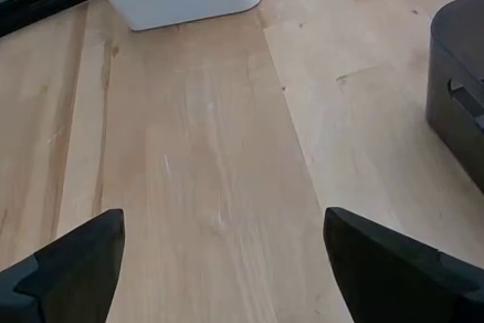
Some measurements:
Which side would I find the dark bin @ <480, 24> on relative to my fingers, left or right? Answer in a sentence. Relative to the gripper, the dark bin @ <480, 24> is on the right.
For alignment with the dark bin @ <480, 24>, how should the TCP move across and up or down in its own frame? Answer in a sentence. To center the dark bin @ <480, 24> on the tool axis, the gripper moves 16.5 cm right and 5.8 cm up.
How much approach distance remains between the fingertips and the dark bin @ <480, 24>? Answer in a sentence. Along where the gripper points, the separation between its tips and the dark bin @ <480, 24> is 13.5 cm.
